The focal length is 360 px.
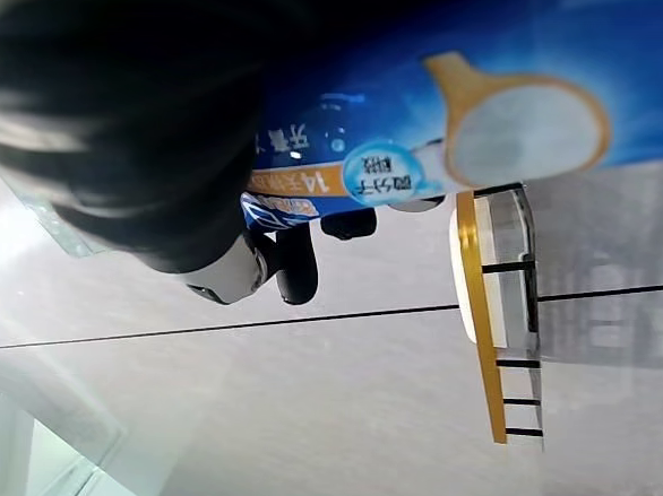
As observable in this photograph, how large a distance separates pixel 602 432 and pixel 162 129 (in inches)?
29.56

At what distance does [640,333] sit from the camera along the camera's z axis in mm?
465

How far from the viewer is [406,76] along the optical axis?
0.063 m

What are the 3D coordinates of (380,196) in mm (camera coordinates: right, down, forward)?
(12, -13, 91)

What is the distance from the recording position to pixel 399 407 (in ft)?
2.039

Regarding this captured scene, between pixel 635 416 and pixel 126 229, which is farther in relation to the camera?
pixel 635 416

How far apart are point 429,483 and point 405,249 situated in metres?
0.575

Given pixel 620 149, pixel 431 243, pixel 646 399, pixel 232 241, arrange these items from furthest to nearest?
pixel 646 399
pixel 431 243
pixel 232 241
pixel 620 149

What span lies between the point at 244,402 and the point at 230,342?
190 mm

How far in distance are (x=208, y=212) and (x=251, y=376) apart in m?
0.666

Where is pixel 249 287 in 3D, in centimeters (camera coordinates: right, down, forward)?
(-2.9, 1.4, 12.2)

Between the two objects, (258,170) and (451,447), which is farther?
(451,447)

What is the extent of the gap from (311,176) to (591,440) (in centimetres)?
73.2

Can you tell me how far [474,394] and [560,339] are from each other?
5.73 inches

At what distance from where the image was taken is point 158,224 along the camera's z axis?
7.0 cm

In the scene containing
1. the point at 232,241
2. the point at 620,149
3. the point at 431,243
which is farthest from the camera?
the point at 431,243

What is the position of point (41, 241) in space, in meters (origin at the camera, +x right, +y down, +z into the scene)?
(-0.525, -0.012, 0.620)

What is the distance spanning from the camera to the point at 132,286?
62.0 cm

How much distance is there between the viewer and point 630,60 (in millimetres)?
50

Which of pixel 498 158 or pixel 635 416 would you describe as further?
pixel 635 416

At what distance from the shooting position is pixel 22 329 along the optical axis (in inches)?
32.28

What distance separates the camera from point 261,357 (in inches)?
24.93

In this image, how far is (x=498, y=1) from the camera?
51 mm
